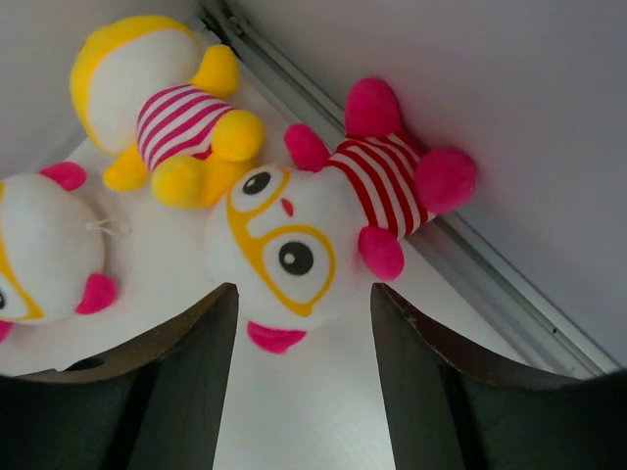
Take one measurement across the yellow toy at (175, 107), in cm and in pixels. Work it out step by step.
Actual size: about 12.6 cm
Edges: (93, 140), (237, 84)
Size in pixels = sqrt((237 - 93)^2 + (140 - 84)^2) = 155 px
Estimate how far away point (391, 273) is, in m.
0.237
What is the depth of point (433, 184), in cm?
23.1
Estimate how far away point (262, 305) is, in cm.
23.8
